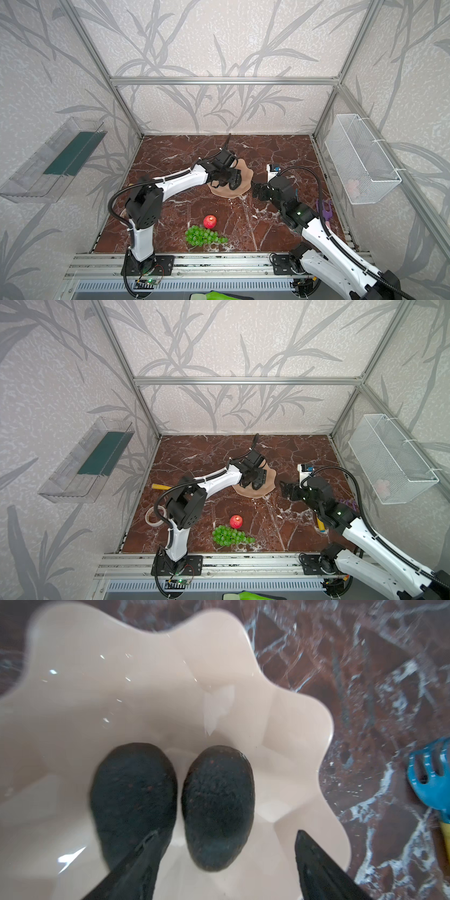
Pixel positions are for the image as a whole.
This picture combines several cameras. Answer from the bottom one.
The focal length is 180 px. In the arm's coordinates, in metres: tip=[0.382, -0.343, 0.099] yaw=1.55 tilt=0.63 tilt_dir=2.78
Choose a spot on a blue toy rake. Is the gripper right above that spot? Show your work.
Blue toy rake: at (430, 778)
Going straight down, the gripper lands at: (216, 827)
Offset right in the picture ≈ 0.302 m
Offset up in the picture ≈ 0.016 m
Picture right, in the arm's axes = (cos(yaw), sin(yaw)) = (cos(1.55), sin(1.55)) = (0.021, 1.000)
Picture up, in the arm's axes = (-sin(yaw), cos(yaw)) = (-1.000, 0.021)
Move = offset right · picture right + offset up · picture up = 0.302 · (0.021, 1.000) + 0.016 · (-1.000, 0.021) = (-0.010, 0.302) m
Goal = tip + move = (0.382, -0.343) + (-0.010, 0.302) = (0.372, -0.041) m
Distance to move = √((-0.010)² + 0.302²) = 0.302 m
Lined up (within 0.02 m)? 0.302 ≥ 0.02, so no
